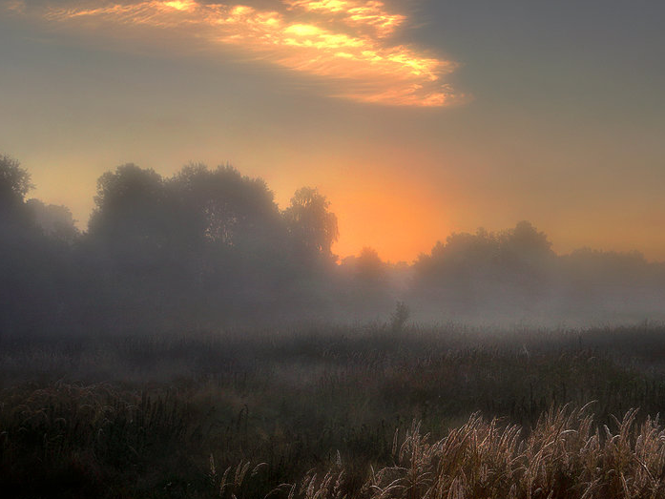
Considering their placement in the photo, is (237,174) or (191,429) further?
(237,174)

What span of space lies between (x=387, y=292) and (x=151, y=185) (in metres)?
21.6

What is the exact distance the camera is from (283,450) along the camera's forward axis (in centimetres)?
634

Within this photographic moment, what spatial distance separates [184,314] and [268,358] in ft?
63.4

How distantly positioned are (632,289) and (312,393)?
57151 millimetres

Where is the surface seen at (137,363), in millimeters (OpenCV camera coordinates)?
(-5418, 3234, 15345)

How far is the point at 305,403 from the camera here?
9372 mm

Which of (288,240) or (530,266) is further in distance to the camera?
(530,266)

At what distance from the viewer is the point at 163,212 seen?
3497 centimetres

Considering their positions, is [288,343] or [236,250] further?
[236,250]

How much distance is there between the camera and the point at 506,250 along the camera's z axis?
5223 centimetres

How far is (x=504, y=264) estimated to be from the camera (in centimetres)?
5154

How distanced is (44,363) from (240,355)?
16.3 feet

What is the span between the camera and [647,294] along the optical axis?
5518cm

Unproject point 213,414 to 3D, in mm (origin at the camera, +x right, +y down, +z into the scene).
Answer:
(-1881, 2661, 8606)

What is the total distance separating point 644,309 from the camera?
52305 mm

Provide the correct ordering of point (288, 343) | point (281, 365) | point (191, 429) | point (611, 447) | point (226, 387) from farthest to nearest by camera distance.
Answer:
point (288, 343)
point (281, 365)
point (226, 387)
point (191, 429)
point (611, 447)

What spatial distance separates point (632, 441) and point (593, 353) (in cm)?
628

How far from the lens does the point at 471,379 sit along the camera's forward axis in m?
9.99

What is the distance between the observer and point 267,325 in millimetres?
31915

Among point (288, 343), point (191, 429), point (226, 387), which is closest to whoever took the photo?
point (191, 429)

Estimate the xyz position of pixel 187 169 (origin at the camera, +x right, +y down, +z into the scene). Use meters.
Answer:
(-10.16, -5.73, 37.82)

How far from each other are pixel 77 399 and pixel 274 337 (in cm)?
1086
